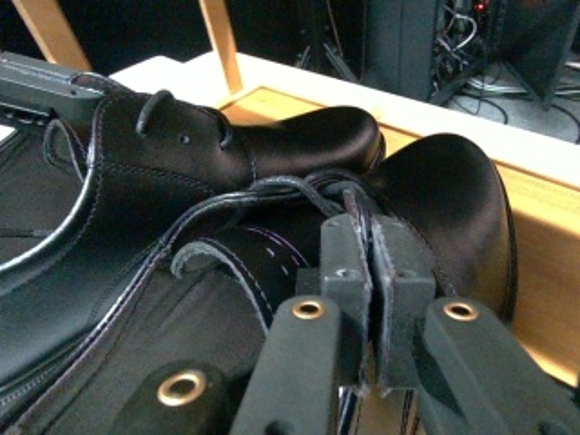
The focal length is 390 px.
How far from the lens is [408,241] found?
0.088m

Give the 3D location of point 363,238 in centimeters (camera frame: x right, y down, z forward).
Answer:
(1.8, 0.5, 9.3)

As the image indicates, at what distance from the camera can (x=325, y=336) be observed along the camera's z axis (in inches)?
2.46

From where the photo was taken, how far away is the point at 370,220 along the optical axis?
9.9cm

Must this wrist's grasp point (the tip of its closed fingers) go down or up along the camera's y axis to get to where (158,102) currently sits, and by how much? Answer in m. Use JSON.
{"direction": "up", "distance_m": 0.056}

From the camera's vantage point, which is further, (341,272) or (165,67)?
(165,67)

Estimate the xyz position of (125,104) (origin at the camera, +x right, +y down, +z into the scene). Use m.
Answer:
(-0.063, -0.044, 0.158)

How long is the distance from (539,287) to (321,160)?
0.140 meters

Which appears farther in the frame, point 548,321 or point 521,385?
point 548,321

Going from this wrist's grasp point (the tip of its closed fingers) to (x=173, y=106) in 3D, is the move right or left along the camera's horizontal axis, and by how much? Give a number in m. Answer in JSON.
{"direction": "left", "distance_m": 0.067}

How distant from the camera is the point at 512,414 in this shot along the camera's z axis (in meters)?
0.046

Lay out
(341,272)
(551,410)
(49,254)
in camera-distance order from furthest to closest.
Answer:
(49,254) → (341,272) → (551,410)

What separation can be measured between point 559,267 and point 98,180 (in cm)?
23.4

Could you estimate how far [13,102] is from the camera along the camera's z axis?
0.162m

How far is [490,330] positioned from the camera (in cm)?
6.1

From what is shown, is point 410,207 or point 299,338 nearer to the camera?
point 299,338

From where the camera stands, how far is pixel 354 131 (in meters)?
0.247

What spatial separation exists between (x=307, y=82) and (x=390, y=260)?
1.212ft

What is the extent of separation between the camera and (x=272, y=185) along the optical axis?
167 millimetres

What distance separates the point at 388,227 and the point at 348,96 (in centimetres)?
31.4

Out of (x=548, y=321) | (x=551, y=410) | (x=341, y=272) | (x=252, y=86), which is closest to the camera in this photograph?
(x=551, y=410)

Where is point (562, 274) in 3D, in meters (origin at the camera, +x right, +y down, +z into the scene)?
(0.153, 0.032, 0.208)

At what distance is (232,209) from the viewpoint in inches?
6.54

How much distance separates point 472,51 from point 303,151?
6.482ft

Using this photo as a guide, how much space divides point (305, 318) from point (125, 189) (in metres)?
0.108

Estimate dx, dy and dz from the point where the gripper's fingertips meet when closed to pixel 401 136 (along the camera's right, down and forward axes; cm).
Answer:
(7.6, -7.6, 21.1)

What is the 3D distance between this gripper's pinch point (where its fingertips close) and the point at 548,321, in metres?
0.147
